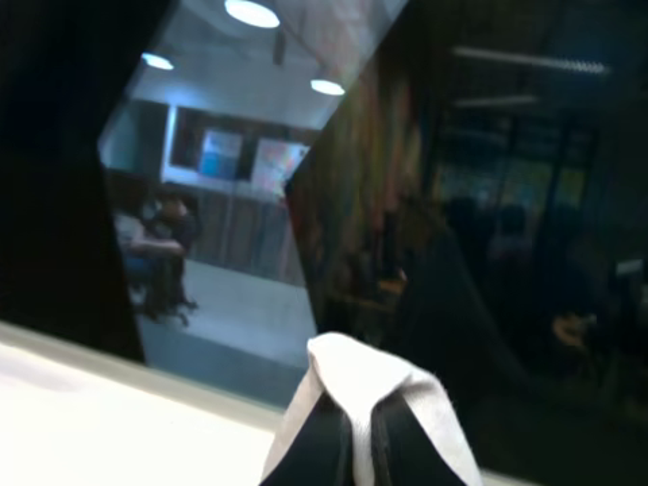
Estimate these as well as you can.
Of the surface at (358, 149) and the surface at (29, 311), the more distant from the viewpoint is the surface at (29, 311).
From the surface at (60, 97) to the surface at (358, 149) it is 319 millimetres.
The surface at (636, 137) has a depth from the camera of 320 millimetres.
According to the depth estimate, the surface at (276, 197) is 410 millimetres from the camera.
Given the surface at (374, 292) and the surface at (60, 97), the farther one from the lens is the surface at (60, 97).
